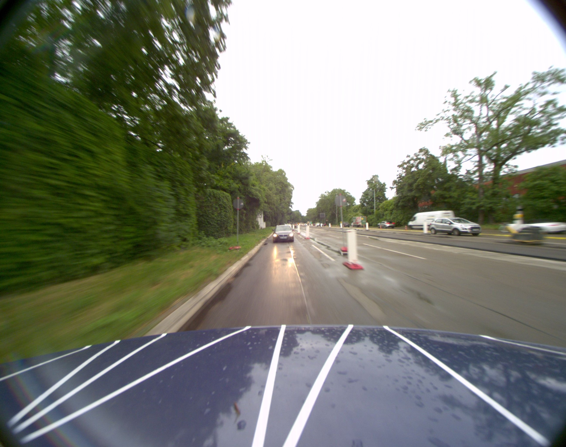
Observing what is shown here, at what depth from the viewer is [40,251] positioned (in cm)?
399

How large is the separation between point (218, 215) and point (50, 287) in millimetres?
13428

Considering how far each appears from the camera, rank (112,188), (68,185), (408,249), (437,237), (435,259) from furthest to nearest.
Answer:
(437,237) → (408,249) → (435,259) → (112,188) → (68,185)

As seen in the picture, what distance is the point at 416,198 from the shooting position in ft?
121

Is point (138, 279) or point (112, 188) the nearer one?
point (138, 279)

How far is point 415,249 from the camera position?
1091 cm

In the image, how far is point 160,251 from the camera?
708cm

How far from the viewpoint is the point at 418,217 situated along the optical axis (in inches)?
1186

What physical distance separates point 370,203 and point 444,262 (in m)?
51.0

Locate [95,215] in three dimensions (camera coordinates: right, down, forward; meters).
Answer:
(-4.67, -0.24, 4.93)

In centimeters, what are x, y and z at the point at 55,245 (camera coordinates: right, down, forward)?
(-470, 41, 409)

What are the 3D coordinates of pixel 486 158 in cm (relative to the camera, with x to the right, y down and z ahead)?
(2517, -832, 2469)

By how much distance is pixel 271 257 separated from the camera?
32.7 ft

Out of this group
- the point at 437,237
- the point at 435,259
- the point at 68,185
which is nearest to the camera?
the point at 68,185

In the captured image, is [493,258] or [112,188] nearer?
[112,188]

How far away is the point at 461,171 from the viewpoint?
88.4 feet

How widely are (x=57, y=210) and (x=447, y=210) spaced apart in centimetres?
3284

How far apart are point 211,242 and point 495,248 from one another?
16.2 m

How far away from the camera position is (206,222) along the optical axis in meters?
16.5

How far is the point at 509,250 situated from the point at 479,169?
70.3 ft

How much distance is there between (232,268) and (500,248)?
13.1m

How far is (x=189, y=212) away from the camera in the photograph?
9.47 meters

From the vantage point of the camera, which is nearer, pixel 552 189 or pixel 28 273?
pixel 28 273
